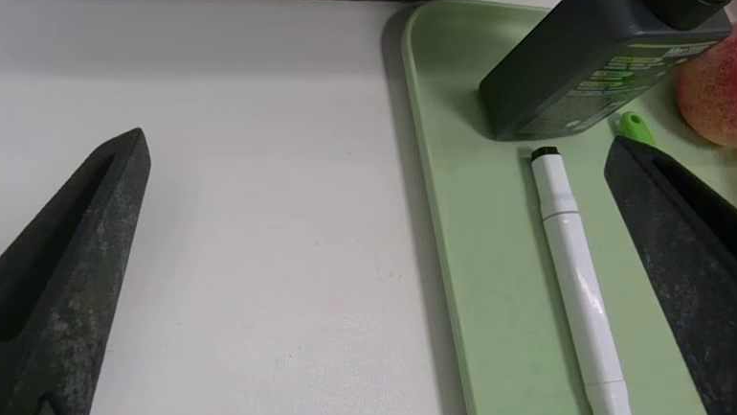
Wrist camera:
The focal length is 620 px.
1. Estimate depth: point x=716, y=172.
38.4 centimeters.
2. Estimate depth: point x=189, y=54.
28.8 centimeters.
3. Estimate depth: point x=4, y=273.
8.0 centimeters.
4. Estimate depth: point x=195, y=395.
24.1 centimeters.
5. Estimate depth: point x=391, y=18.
33.9 centimeters.
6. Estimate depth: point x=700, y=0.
23.7 centimeters.
